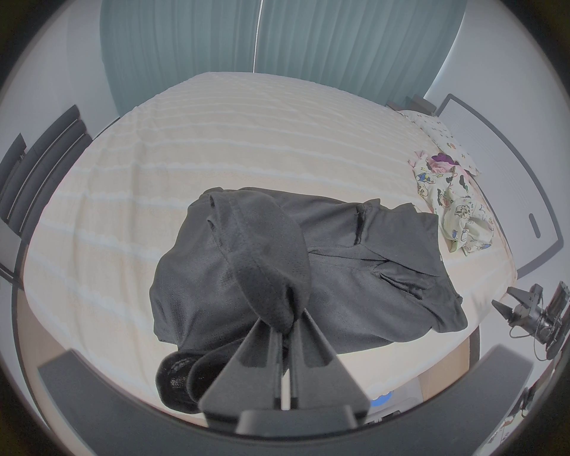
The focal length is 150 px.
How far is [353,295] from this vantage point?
144mm

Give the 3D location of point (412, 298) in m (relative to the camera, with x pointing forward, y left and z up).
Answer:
(0.148, -0.162, -0.089)

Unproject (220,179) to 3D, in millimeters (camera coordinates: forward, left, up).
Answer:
(216, 95, 73)

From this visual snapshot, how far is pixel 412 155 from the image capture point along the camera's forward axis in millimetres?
433

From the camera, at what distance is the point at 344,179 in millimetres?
266

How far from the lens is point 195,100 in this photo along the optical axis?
0.380m

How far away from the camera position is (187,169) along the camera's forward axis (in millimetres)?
216

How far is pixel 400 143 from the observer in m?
0.472

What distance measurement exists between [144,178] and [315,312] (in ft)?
1.022

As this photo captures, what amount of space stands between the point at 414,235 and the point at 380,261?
0.291ft

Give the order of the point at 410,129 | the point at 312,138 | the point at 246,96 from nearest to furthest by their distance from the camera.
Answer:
the point at 312,138
the point at 246,96
the point at 410,129

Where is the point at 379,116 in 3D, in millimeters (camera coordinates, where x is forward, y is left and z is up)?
(637, -518, 607)

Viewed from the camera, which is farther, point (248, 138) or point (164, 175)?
point (248, 138)

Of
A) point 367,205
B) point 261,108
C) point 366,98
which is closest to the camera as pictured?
point 367,205

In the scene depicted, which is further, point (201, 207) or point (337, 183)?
point (337, 183)

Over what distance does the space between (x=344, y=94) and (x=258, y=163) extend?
3.298 ft

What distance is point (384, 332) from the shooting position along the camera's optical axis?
0.411 ft

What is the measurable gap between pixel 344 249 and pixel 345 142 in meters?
0.313

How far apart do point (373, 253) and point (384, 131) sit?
607mm

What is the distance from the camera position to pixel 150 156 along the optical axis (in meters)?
0.220

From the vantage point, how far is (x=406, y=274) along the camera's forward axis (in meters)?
0.162

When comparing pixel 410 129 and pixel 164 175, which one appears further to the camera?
pixel 410 129

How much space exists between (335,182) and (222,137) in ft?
0.785
